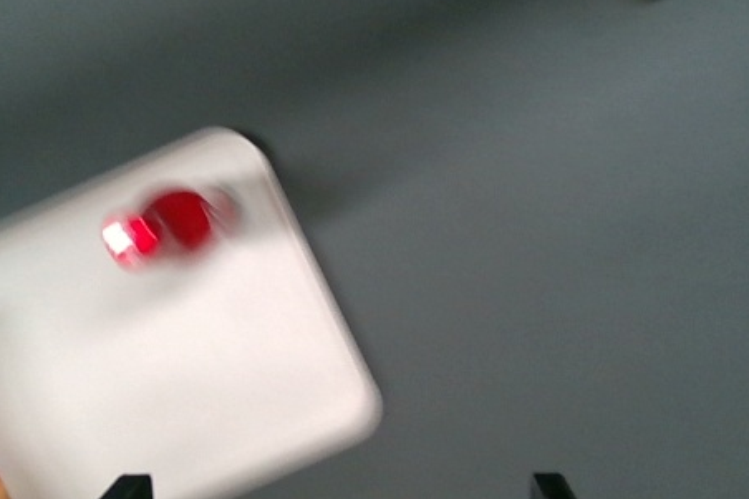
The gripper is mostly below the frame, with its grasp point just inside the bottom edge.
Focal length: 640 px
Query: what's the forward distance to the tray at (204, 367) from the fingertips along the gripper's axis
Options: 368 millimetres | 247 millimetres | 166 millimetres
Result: 368 millimetres
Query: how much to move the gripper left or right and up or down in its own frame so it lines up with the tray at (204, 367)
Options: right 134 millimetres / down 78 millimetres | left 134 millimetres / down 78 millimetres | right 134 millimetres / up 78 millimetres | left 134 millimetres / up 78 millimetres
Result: left 134 millimetres / down 78 millimetres
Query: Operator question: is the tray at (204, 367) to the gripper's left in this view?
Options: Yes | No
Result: Yes
